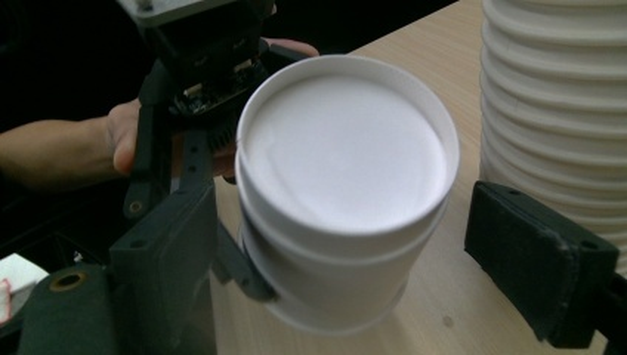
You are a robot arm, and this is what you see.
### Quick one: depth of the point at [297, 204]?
3 in

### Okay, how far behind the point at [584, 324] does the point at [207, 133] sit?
3 in

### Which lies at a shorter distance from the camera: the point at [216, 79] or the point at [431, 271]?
the point at [216, 79]

